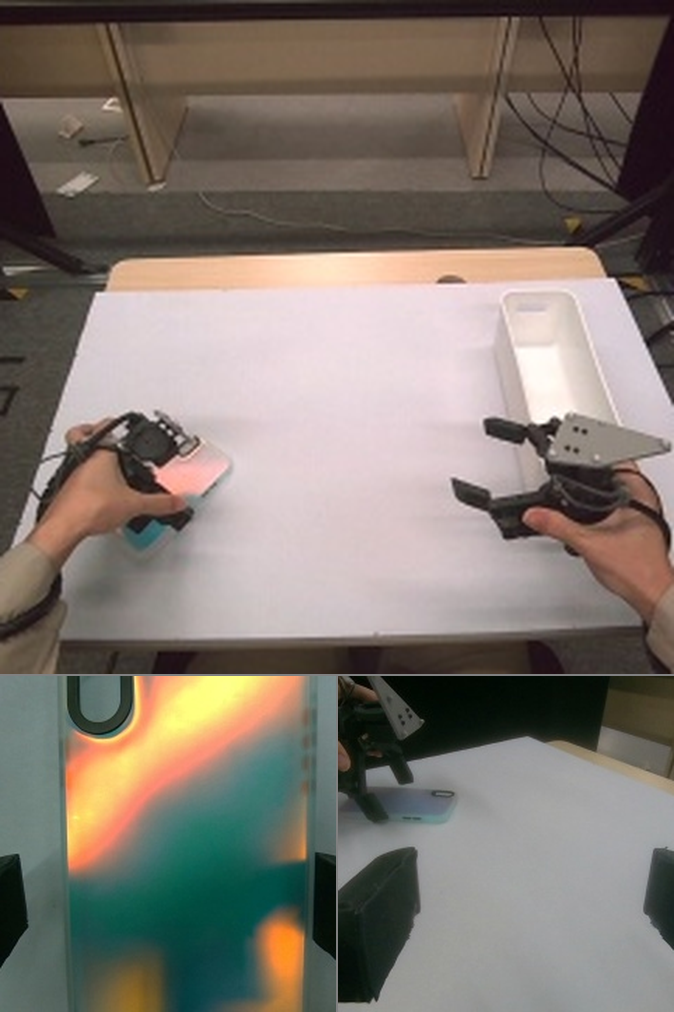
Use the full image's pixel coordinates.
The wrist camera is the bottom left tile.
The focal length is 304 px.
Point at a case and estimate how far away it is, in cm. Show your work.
Position in the image: (185, 851)
Edges: (66, 843), (310, 843)
Size in the image = 310 − 66 = 244 px
Actual size ≈ 8.0 cm
Depth = focal length × actual size ÷ size in the image = 304 × 8.0 ÷ 244 = 10.0 cm
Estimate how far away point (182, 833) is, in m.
0.101
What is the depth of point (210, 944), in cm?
8.9
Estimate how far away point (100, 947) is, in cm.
10.7
